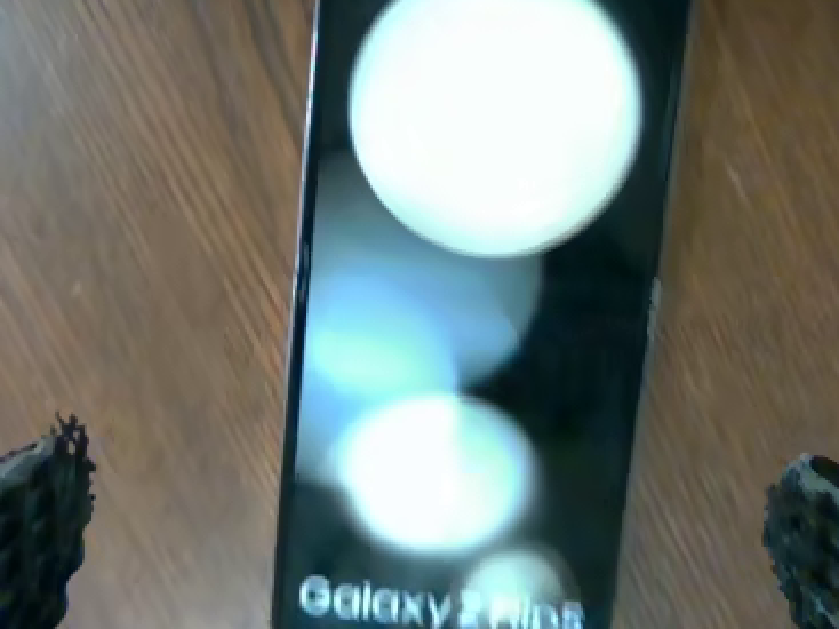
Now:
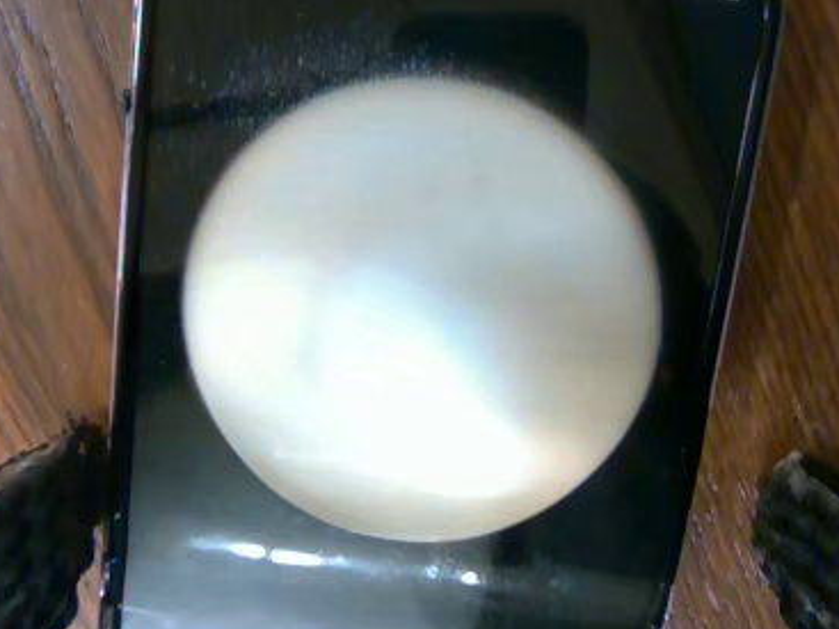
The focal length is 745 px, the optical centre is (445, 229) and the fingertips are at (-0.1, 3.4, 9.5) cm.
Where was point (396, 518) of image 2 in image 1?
[476, 237]
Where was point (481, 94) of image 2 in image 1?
out of view
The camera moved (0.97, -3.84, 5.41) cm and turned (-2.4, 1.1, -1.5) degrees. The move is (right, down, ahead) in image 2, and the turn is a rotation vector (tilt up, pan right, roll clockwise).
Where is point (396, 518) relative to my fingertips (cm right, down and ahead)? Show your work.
Same point in image 1: (476, 237)
Lens distortion: small
With the camera's turn undone = (476, 237) rotated by (2.4, -1.1, 1.5) degrees = (462, 206)
Disparity in y = 206 - 518 = -312 px
Pixels from centre = 206 - 229 = -23 px
Depth = (focal length × move down - pixels from centre × move ahead) / disparity = (745 × (-3.84) - (-23) × 5.41) / (-312) = (-2860.8 - (-124.43)) / (-312) = -2736.37 / (-312) = 8.8 cm
Right of the camera = (x - centre x) × depth / focal length = (396 - 445) × 8.8 / 745 = -0.6 cm
Down from the camera = (y - centre y) × depth / focal length = (518 - 229) × 8.8 / 745 = 3.4 cm
From the fingertips = (right, down, depth) - fingertips = (-0.6, 3.4, 8.8) - (-0.1, 3.4, 9.5) = (-0.5, 0.0, -0.7) cm
If I closed now, would that point be between the fingertips? yes
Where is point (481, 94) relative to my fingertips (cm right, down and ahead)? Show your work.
Same point in image 1: out of view, so can't triangulate
Estimated depth ≈ 8.1 cm
Right of the camera = (x - centre x) × depth / focal length = (481 - 445) × 8.1 / 745 = 0.4 cm
Down from the camera = (y - centre y) × depth / focal length = (94 - 229) × 8.1 / 745 = -1.5 cm
From the fingertips = (right, down, depth) - fingertips = (0.4, -1.5, 8.1) - (-0.1, 3.4, 9.5) = (0.5, -4.9, -1.4) cm
If I closed now, would that point be between the fingertips? no
